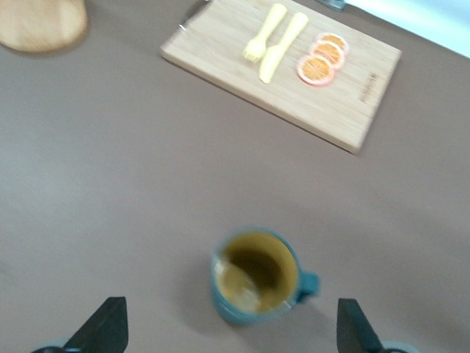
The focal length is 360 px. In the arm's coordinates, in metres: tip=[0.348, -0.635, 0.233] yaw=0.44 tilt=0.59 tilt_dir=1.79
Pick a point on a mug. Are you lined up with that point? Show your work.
Mug: at (256, 276)
Spot straight below the gripper: (212, 349)
Error right in the picture ≈ 0.046 m
Error up in the picture ≈ 0.077 m
Picture right, in the arm's axes = (cos(yaw), sin(yaw)) = (cos(0.44), sin(0.44)) = (0.905, 0.426)
Picture up, in the arm's axes = (-sin(yaw), cos(yaw)) = (-0.426, 0.905)
Move = error right · picture right + error up · picture up = 0.046 · (0.905, 0.426) + 0.077 · (-0.426, 0.905) = (0.009, 0.089) m
Target = tip + move = (0.348, -0.635) + (0.009, 0.089) = (0.357, -0.546) m
Length of the move = √(0.009² + 0.089²) = 0.089 m
Lined up (within 0.02 m)? 0.089 ≥ 0.02, so no
